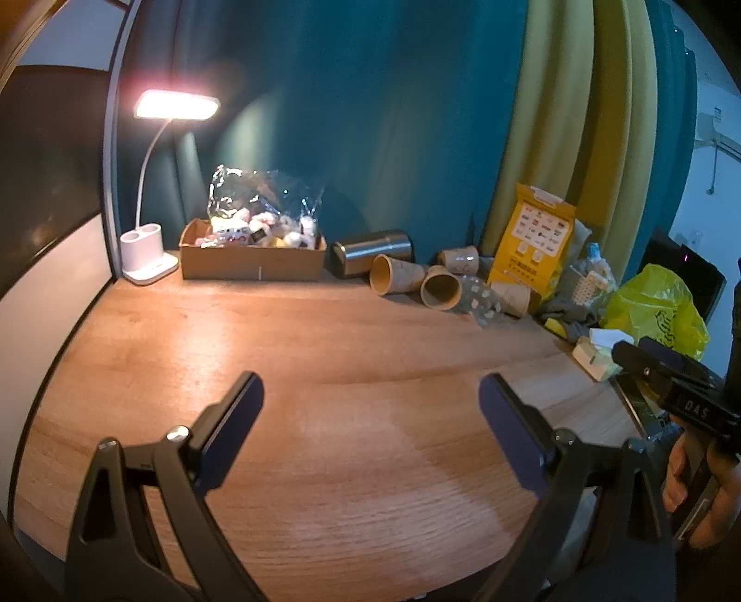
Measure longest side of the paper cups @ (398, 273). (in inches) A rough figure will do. The maximum extent of the paper cups @ (398, 273) is roughly 4 inches.
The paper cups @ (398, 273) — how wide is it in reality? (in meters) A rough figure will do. The estimated width of the paper cups @ (398, 273) is 0.06 meters.
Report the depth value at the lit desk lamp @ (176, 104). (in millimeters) Measured from the camera, the lit desk lamp @ (176, 104) is 263 millimeters away.
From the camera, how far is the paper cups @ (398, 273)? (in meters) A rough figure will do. The camera is separated from the paper cups @ (398, 273) by 0.49 meters.
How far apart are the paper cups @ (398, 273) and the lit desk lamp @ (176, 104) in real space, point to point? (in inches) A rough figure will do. distance from the paper cups @ (398, 273) to the lit desk lamp @ (176, 104) is roughly 18 inches
